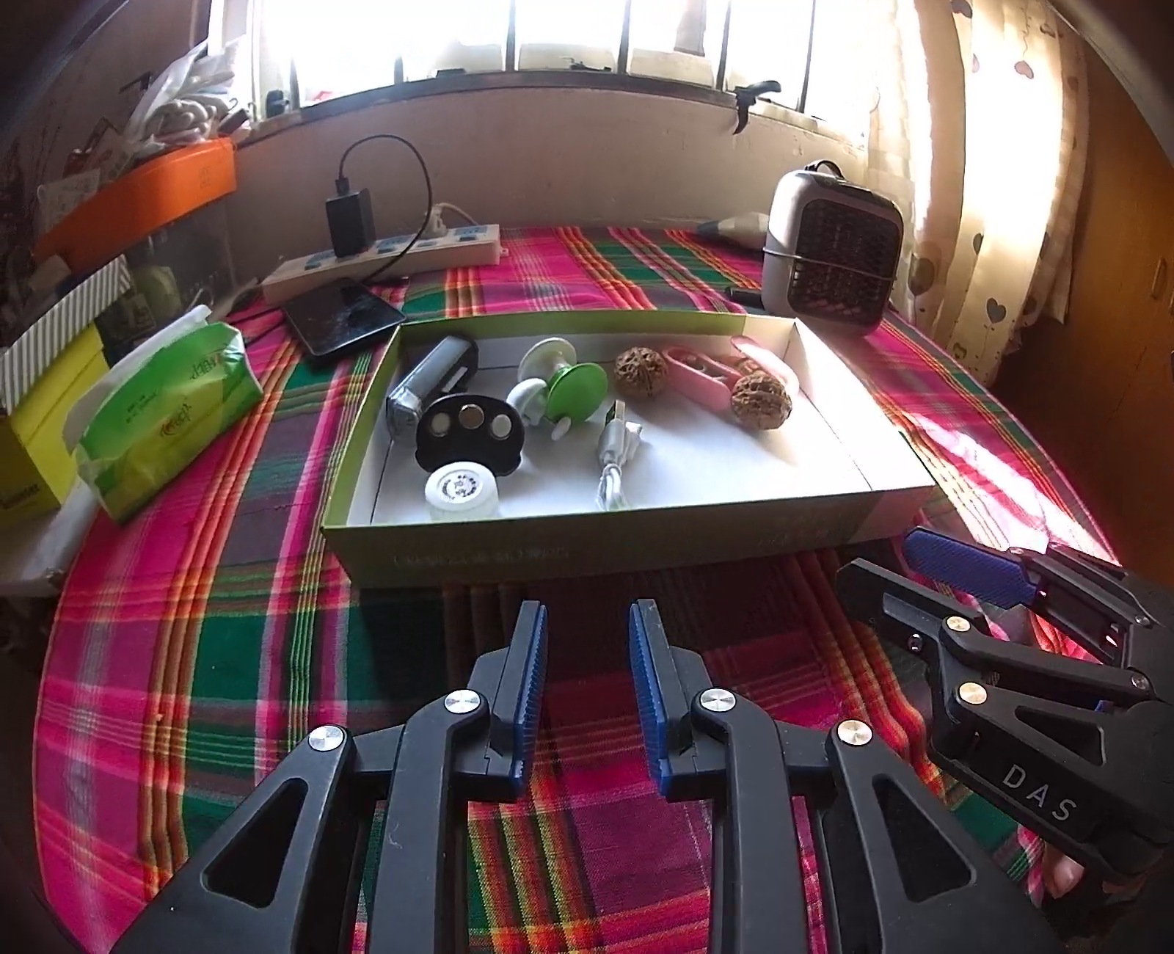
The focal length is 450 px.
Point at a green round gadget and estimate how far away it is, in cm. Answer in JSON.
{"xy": [577, 389], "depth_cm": 20.3}
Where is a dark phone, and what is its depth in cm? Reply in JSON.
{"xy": [336, 319], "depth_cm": 28.9}
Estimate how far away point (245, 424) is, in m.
0.218
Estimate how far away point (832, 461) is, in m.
0.213
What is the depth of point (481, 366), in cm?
24.4
